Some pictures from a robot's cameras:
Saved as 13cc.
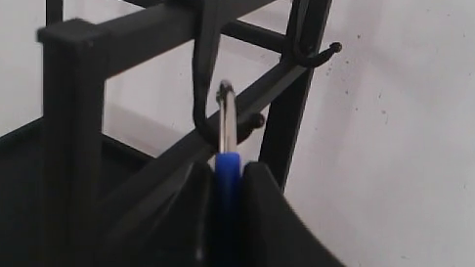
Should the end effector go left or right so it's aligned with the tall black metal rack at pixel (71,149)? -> left
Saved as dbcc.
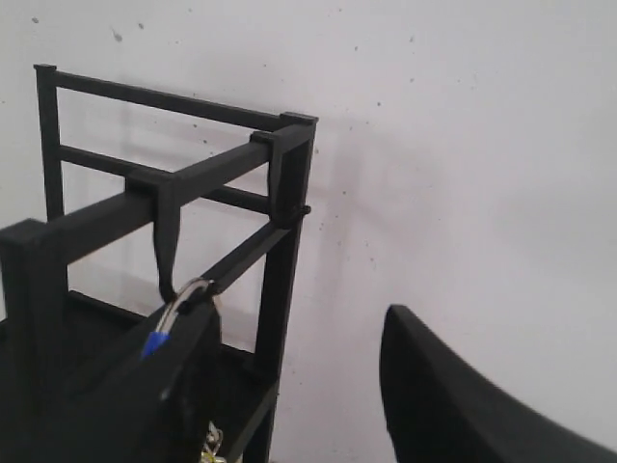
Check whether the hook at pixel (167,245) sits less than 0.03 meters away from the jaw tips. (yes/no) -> no
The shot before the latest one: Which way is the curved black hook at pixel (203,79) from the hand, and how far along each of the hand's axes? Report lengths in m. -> left 0.007 meters, then up 0.016 meters, then forward 0.039 meters
